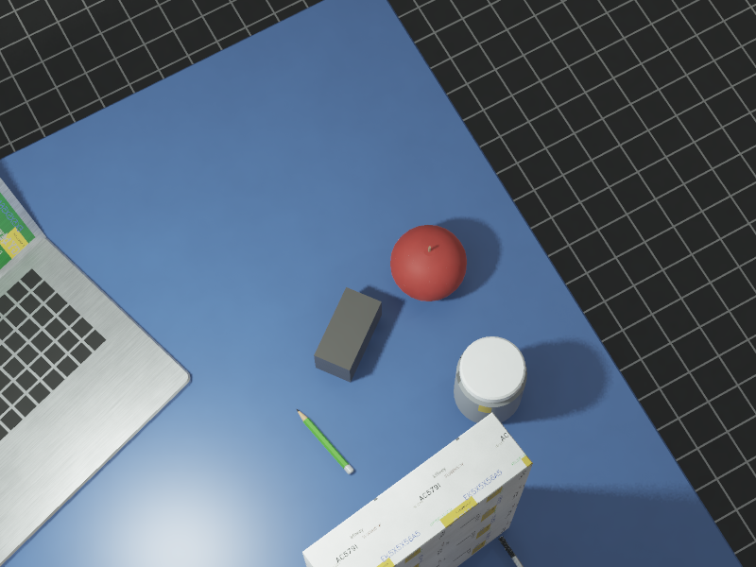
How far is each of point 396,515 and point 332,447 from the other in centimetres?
30.8

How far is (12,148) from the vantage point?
98.71 inches

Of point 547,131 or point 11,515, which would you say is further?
point 547,131

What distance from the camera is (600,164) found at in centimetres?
249.3

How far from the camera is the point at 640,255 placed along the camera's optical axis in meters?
2.44

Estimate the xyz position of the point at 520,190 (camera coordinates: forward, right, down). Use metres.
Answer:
(2.480, 0.215, -0.140)

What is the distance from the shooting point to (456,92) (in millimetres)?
2534

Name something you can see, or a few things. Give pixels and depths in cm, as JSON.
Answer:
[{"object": "block", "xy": [348, 335], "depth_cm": 162.9}, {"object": "jar", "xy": [489, 379], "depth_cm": 156.1}]

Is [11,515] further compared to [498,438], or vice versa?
[11,515]

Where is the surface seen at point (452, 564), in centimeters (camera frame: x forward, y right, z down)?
(155.5, 7.0, 26.6)

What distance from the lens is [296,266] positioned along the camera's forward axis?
1.70 metres

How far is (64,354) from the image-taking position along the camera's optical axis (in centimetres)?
165.7

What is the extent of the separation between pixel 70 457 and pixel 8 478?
2.47 inches

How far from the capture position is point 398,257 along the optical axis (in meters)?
1.64

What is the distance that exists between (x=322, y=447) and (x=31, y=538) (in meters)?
0.30

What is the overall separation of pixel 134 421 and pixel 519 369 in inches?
15.24

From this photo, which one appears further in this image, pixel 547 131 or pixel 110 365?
pixel 547 131

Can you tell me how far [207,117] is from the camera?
1.76 meters
